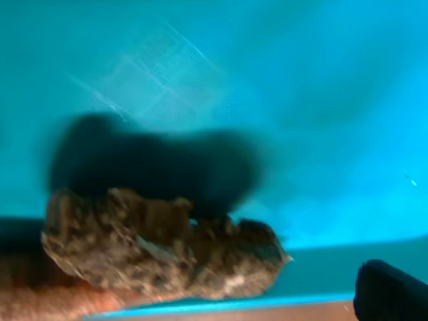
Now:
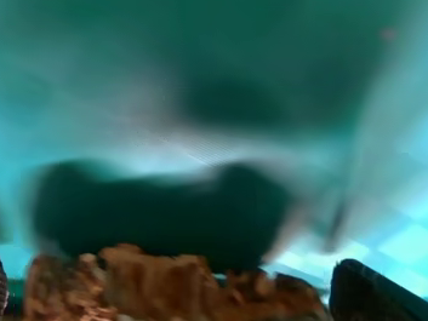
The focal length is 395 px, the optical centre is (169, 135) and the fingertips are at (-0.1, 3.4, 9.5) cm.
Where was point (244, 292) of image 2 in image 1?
[216, 231]
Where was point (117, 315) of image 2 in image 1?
[135, 235]
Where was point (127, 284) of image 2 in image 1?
[134, 216]
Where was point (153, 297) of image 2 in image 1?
[155, 227]
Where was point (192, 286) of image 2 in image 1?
[184, 221]
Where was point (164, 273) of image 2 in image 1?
[163, 209]
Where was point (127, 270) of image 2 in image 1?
[135, 206]
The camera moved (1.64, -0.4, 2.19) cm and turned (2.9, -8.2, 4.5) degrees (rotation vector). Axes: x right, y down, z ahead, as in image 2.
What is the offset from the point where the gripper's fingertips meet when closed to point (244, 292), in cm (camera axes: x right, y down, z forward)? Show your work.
In image 1: (216, 231)
Lens distortion: small
With the camera's turn undone = (216, 231) rotated by (-2.9, 8.2, -4.5) degrees = (284, 249)
Disparity in y = 249 - 292 = -43 px
Pixels from centre = 249 - 135 = 114 px
Depth = (focal length × move down - pixels from centre × move ahead) / disparity = (395 × (-0.4) - 114 × 2.19) / (-43) = (-158 - 249.66) / (-43) = -407.66 / (-43) = 9.5 cm
Right of the camera = (x - centre x) × depth / focal length = (244 - 169) × 9.5 / 395 = 1.8 cm
Down from the camera = (y - centre y) × depth / focal length = (292 - 135) × 9.5 / 395 = 3.8 cm
From the fingertips = (right, down, depth) - fingertips = (1.8, 3.8, 9.5) - (-0.1, 3.4, 9.5) = (1.9, 0.4, 0.0) cm
Would closing now pinch that exact spot? yes
